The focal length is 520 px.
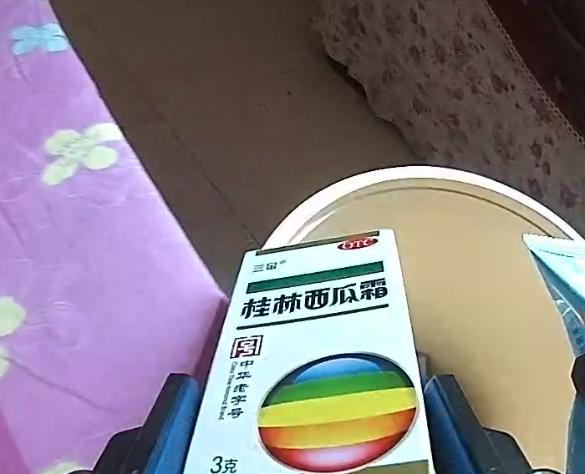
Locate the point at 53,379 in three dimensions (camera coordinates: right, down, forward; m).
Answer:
(-0.077, 0.045, 0.147)

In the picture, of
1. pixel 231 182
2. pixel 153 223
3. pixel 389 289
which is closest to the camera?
pixel 389 289

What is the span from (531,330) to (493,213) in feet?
0.347

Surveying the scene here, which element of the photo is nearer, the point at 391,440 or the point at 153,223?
the point at 391,440

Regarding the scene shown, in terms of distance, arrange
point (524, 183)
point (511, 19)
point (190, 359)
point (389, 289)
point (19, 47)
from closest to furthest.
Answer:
point (389, 289), point (190, 359), point (19, 47), point (511, 19), point (524, 183)

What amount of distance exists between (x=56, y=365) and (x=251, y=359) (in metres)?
0.077

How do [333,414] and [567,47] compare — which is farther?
[567,47]

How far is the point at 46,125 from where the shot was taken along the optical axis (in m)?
0.209

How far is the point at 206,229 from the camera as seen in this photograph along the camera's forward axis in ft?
2.408

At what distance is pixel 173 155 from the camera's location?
806 mm

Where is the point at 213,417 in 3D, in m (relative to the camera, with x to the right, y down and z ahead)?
(-0.017, 0.038, 0.102)

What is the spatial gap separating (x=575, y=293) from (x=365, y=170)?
66.0 centimetres

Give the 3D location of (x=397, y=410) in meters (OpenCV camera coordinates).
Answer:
(0.020, 0.034, 0.094)

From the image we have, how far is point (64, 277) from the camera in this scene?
0.168 metres

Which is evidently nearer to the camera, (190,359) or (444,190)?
(190,359)

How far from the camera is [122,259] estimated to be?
6.92 inches

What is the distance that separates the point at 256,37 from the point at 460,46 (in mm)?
517

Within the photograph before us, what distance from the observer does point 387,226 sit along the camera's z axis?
34.8cm

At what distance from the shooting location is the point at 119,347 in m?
0.157

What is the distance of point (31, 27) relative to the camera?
0.254 meters

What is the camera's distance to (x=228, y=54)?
97.4 cm

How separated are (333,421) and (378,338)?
0.024m

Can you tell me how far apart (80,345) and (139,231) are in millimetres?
49
